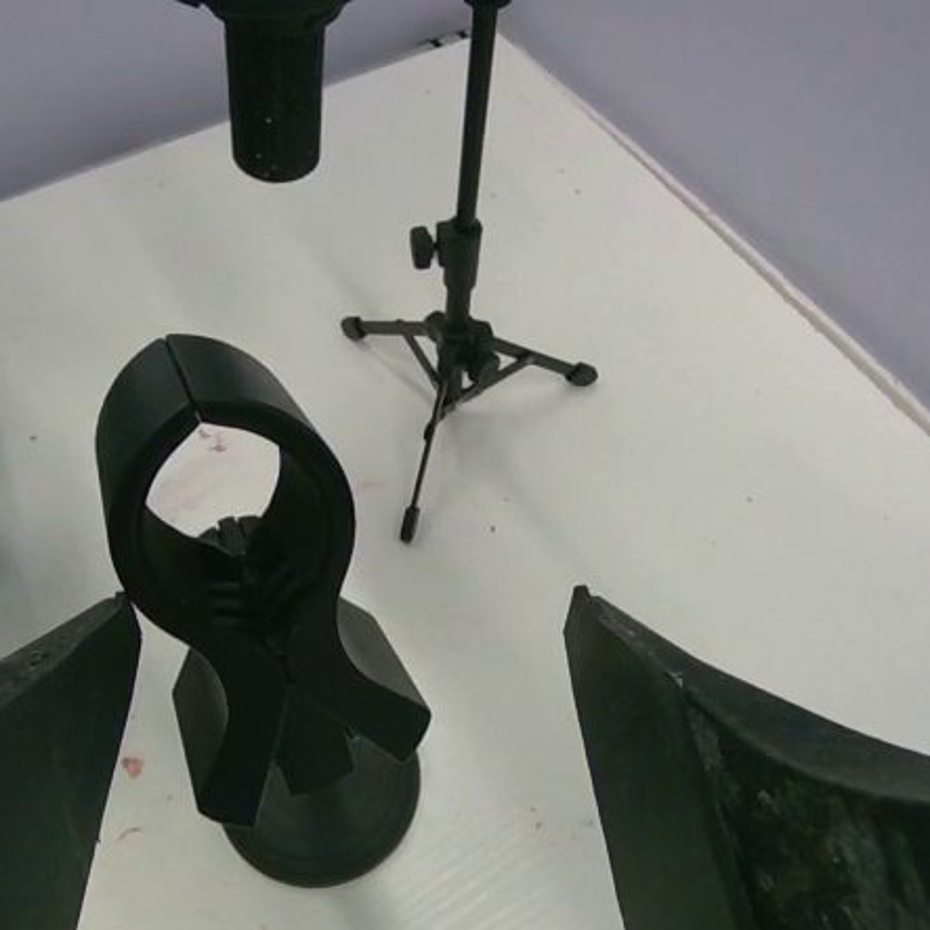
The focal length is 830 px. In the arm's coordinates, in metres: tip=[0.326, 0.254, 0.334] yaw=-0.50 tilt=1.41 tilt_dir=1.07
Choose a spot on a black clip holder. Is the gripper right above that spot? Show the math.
Black clip holder: at (276, 698)
Spot straight below the gripper: (370, 862)
Gap right in the picture ≈ -0.016 m
Gap up in the picture ≈ -0.008 m (as if seen from straight overhead; perspective puts the point's pixel above the landing spot)
Picture right, in the arm's axes = (cos(yaw), sin(yaw)) = (cos(-0.50), sin(-0.50)) = (0.878, -0.479)
Picture up, in the arm's axes = (-sin(yaw), cos(yaw)) = (0.479, 0.878)
Move = gap right * picture right + gap up * picture up = -0.016 * (0.878, -0.479) + (-0.008) * (0.479, 0.878) = (-0.018, 0.001) m
Goal = tip + move = (0.326, 0.254) + (-0.018, 0.001) = (0.308, 0.255) m
Distance to move = sqrt((-0.018)^2 + 0.001^2) = 0.018 m
Lined up (within 0.02 m)? 0.018 < 0.02, so yes
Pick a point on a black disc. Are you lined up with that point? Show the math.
Black disc: at (322, 838)
Spot straight below the gripper: (370, 862)
Gap right in the picture ≈ -0.025 m
Gap up in the picture ≈ 0.011 m
Picture right, in the arm's axes = (cos(yaw), sin(yaw)) = (cos(-0.50), sin(-0.50)) = (0.878, -0.479)
Picture up, in the arm's axes = (-sin(yaw), cos(yaw)) = (0.479, 0.878)
Move = gap right * picture right + gap up * picture up = -0.025 * (0.878, -0.479) + 0.011 * (0.479, 0.878) = (-0.017, 0.022) m
Goal = tip + move = (0.326, 0.254) + (-0.017, 0.022) = (0.309, 0.276) m
Distance to move = sqrt((-0.017)^2 + 0.022^2) = 0.028 m
Lined up (within 0.02 m)? 0.028 >= 0.02, so no
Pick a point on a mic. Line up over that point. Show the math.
Mic: at (276, 36)
Spot straight below the gripper: (370, 862)
Gap right in the picture ≈ -0.034 m
Gap up in the picture ≈ 0.249 m
Picture right, in the arm's axes = (cos(yaw), sin(yaw)) = (cos(-0.50), sin(-0.50)) = (0.878, -0.479)
Picture up, in the arm's axes = (-sin(yaw), cos(yaw)) = (0.479, 0.878)
Move = gap right * picture right + gap up * picture up = -0.034 * (0.878, -0.479) + 0.249 * (0.479, 0.878) = (0.089, 0.235) m
Goal = tip + move = (0.326, 0.254) + (0.089, 0.235) = (0.415, 0.489) m
Distance to move = sqrt(0.089^2 + 0.235^2) = 0.251 m
Already lined up (within 0.02 m)? 0.251 >= 0.02, so no
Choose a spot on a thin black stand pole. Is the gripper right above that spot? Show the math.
Thin black stand pole: at (467, 368)
Spot straight below the gripper: (370, 862)
Gap right in the picture ≈ 0.056 m
Gap up in the picture ≈ 0.264 m
Picture right, in the arm's axes = (cos(yaw), sin(yaw)) = (cos(-0.50), sin(-0.50)) = (0.878, -0.479)
Picture up, in the arm's axes = (-sin(yaw), cos(yaw)) = (0.479, 0.878)
Move = gap right * picture right + gap up * picture up = 0.056 * (0.878, -0.479) + 0.264 * (0.479, 0.878) = (0.176, 0.205) m
Goal = tip + move = (0.326, 0.254) + (0.176, 0.205) = (0.502, 0.459) m
Distance to move = sqrt(0.176^2 + 0.205^2) = 0.270 m
Lined up (within 0.02 m)? 0.270 >= 0.02, so no
